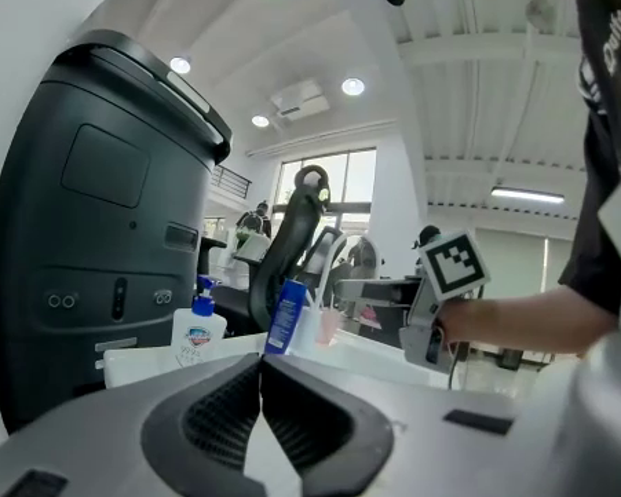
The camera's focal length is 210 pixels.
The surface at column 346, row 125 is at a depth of 5.1 m.
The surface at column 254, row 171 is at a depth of 7.0 m.
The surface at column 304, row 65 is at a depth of 3.6 m.
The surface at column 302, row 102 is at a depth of 4.8 m.
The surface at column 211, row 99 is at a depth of 4.6 m.
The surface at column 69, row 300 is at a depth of 0.2 m.
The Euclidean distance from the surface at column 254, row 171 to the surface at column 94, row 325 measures 7.5 m.
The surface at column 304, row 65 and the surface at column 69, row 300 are 5.3 m apart.
